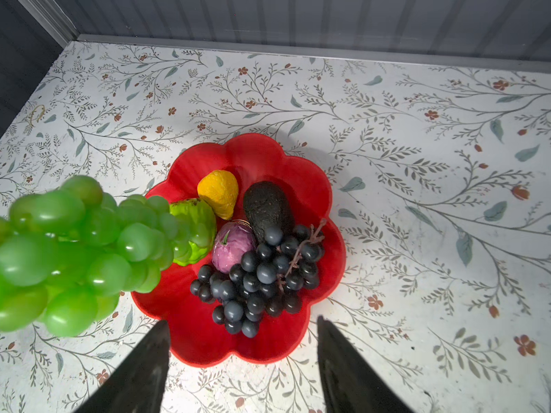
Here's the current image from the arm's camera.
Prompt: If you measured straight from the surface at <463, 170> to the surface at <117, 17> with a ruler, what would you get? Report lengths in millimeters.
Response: Straight line: 716 millimeters.

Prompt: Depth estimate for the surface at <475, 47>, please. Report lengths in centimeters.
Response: Looks like 37.9 centimeters.

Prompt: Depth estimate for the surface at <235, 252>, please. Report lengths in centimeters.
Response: About 25.2 centimeters.

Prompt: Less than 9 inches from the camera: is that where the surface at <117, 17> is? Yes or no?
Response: No

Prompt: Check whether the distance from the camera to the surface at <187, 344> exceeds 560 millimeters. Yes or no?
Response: No

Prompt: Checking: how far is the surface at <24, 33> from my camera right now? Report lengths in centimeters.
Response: Looks like 46.9 centimeters.

